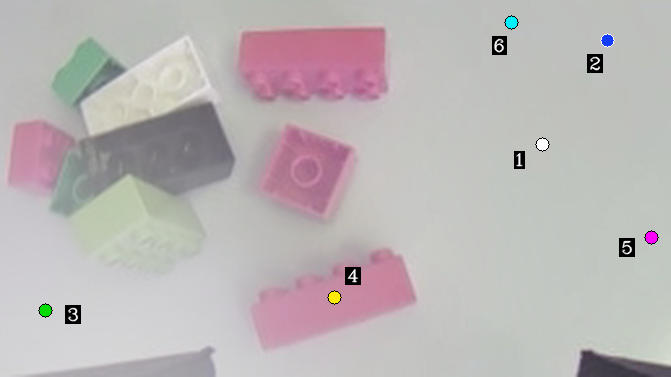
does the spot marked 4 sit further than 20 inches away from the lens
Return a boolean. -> False
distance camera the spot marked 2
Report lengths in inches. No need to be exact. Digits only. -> 10
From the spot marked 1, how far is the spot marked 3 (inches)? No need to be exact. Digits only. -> 10
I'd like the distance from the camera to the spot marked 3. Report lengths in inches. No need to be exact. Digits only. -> 11
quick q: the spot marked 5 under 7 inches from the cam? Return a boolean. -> False
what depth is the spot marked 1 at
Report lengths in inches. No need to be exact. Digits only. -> 10
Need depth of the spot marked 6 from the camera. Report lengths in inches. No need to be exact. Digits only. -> 11
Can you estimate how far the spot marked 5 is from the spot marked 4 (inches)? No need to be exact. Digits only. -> 6
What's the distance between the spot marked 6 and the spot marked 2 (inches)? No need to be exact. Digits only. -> 2
